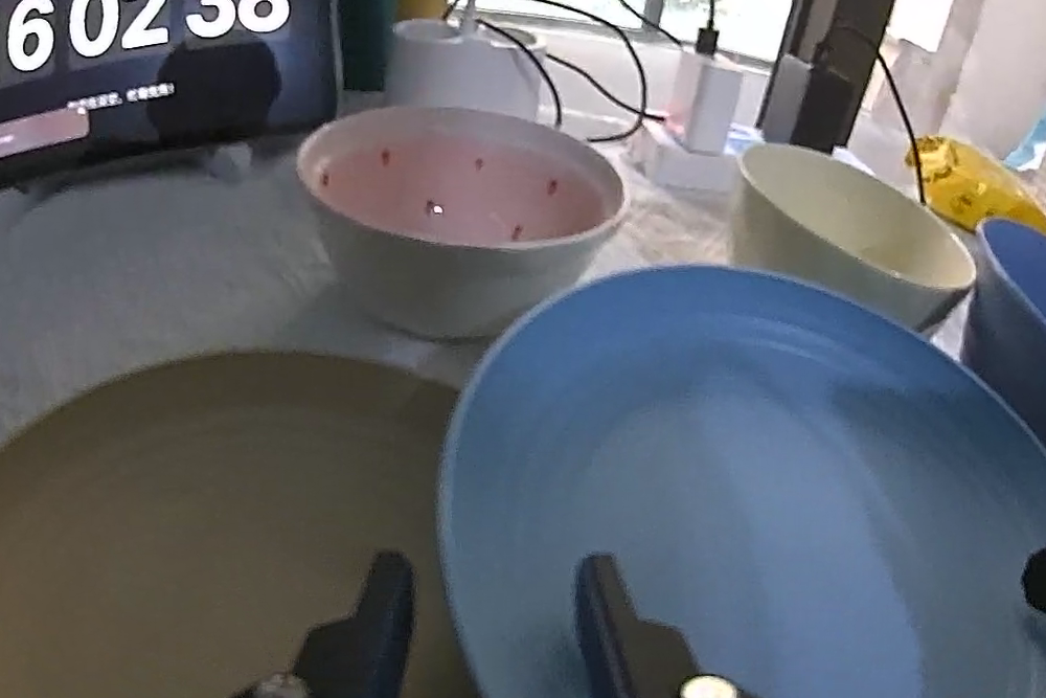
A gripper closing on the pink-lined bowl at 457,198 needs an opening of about 9.6 cm.
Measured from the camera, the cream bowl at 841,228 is 27.6 cm away.
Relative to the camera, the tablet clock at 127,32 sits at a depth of 25.6 cm.
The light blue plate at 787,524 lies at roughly 16.6 cm from the camera.
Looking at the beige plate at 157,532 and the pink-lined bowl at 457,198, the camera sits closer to the beige plate.
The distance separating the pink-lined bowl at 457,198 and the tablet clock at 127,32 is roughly 20.9 cm.
